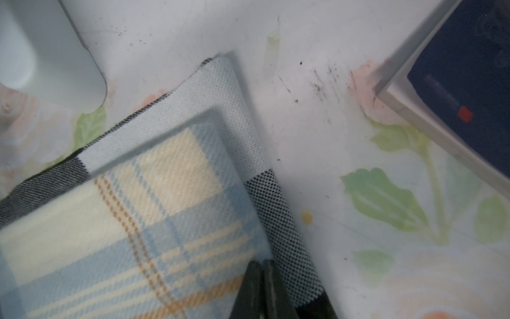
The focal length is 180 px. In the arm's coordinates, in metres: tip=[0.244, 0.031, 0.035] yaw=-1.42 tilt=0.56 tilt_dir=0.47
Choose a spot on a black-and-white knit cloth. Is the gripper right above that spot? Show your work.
Black-and-white knit cloth: at (281, 220)
Where the gripper would land: (266, 248)
Offset right in the picture ≈ 0.010 m
Offset up in the picture ≈ 0.022 m
Picture right, in the arm's axes = (cos(yaw), sin(yaw)) = (cos(-1.42), sin(-1.42)) = (0.150, -0.989)
Picture up, in the arm's axes = (-sin(yaw), cos(yaw)) = (0.989, 0.150)
Move = offset right × picture right + offset up × picture up = 0.010 × (0.150, -0.989) + 0.022 × (0.989, 0.150) = (0.023, -0.007) m
New position = tip + move = (0.244, 0.031) + (0.023, -0.007) = (0.267, 0.024) m
Distance to move = √(0.023² + (-0.007)²) = 0.024 m
Lined up (within 0.02 m)? 0.024 ≥ 0.02, so no
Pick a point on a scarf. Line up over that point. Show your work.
Scarf: at (137, 220)
Where the gripper would land: (266, 248)
Offset right in the picture ≈ -0.068 m
Offset up in the picture ≈ 0.021 m
Picture right, in the arm's axes = (cos(yaw), sin(yaw)) = (cos(-1.42), sin(-1.42)) = (0.150, -0.989)
Picture up, in the arm's axes = (-sin(yaw), cos(yaw)) = (0.989, 0.150)
Move = offset right × picture right + offset up × picture up = -0.068 × (0.150, -0.989) + 0.021 × (0.989, 0.150) = (0.011, 0.070) m
New position = tip + move = (0.244, 0.031) + (0.011, 0.070) = (0.255, 0.101) m
Distance to move = √(0.011² + 0.070²) = 0.071 m
Lined up to begin with (within 0.02 m)? 0.071 ≥ 0.02, so no
